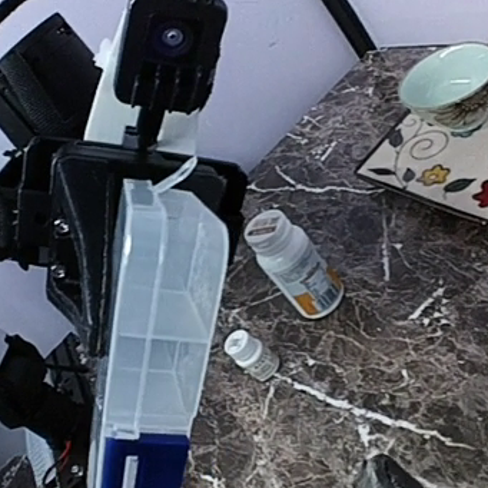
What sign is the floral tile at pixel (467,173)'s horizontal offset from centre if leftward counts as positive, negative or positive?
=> negative
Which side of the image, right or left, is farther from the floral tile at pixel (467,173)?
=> left
